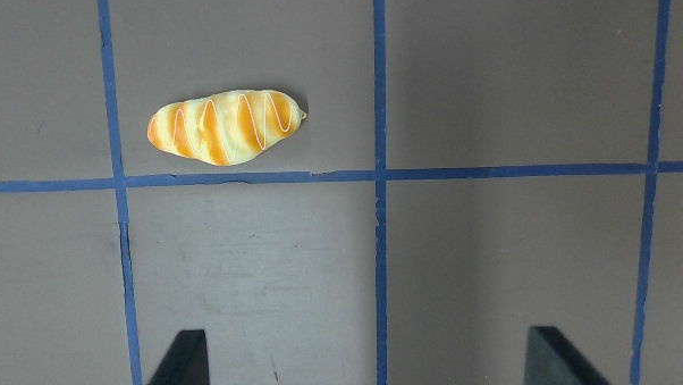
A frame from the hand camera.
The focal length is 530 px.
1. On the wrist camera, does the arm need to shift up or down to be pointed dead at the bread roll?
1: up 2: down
1: up
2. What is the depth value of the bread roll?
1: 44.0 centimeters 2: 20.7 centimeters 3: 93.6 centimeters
1: 44.0 centimeters
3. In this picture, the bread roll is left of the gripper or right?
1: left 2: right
1: left
